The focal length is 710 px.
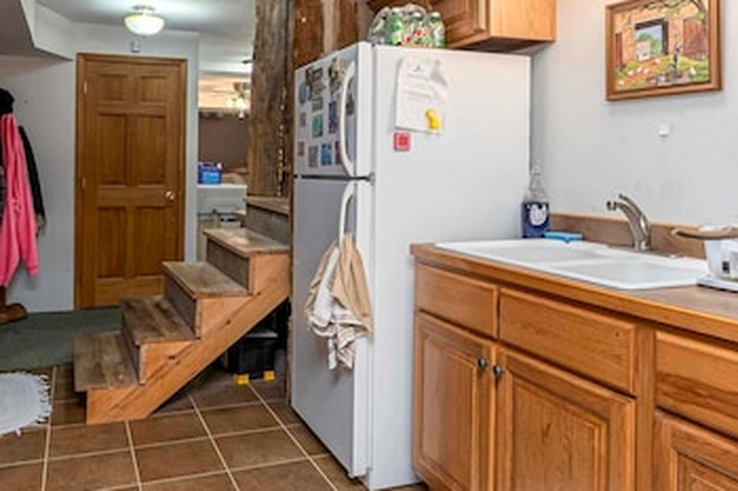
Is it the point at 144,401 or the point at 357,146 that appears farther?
the point at 144,401

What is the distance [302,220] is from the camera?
3136 mm

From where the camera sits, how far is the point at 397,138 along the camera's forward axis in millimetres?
2537

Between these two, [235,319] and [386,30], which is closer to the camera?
[386,30]

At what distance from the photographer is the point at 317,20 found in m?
3.52

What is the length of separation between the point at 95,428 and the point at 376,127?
6.21ft

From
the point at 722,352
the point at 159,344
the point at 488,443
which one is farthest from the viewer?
the point at 159,344

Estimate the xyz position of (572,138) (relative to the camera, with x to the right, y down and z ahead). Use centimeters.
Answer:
(78, -41, 270)

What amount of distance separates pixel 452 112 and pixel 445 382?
39.0 inches

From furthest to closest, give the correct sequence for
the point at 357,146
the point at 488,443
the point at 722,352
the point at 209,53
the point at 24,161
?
the point at 209,53
the point at 24,161
the point at 357,146
the point at 488,443
the point at 722,352

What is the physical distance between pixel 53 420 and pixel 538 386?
7.92 ft

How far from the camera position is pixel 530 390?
73.9 inches

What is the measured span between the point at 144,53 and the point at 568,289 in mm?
5090

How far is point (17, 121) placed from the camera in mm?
5508

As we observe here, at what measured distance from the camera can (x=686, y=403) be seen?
137cm

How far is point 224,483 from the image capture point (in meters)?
2.63

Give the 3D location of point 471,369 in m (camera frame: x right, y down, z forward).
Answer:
(0.31, 0.38, 2.16)

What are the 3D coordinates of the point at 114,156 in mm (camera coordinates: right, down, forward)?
(-2101, -735, 5851)

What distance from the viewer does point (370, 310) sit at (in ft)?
8.35

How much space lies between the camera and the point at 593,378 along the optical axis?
1624mm

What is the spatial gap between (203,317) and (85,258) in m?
2.80

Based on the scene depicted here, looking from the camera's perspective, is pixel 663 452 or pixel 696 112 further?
pixel 696 112

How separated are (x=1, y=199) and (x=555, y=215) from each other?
13.6 ft
